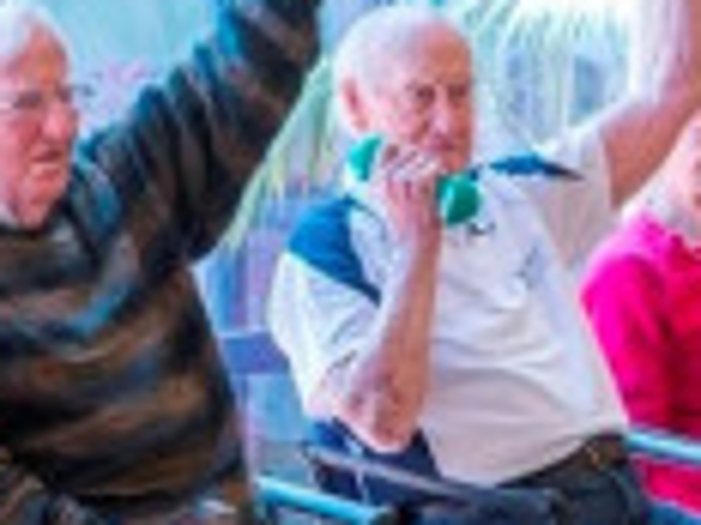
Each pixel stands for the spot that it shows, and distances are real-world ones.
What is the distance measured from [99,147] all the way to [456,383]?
0.60m

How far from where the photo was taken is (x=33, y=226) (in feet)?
14.6

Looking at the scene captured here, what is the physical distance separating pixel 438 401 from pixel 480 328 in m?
0.09

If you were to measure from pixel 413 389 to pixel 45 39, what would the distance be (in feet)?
2.08

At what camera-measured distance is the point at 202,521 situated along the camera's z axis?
14.9ft

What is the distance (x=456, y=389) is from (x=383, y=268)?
17 centimetres

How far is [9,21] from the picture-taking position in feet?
14.6

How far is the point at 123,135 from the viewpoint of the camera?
456 centimetres

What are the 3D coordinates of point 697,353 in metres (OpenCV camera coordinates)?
(0.41, 0.11, 5.31)

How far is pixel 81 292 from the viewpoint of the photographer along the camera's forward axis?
14.6 feet

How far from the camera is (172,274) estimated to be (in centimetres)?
455

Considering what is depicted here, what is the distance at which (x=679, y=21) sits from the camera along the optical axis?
5279 millimetres

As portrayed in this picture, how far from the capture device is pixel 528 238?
5.05m

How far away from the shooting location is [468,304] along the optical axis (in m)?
4.96

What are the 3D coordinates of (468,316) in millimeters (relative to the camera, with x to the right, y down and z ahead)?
(131, 61, 4952)

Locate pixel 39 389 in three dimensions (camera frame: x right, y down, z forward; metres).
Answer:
(-0.31, 0.13, 4.42)

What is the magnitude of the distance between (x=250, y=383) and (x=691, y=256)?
948mm
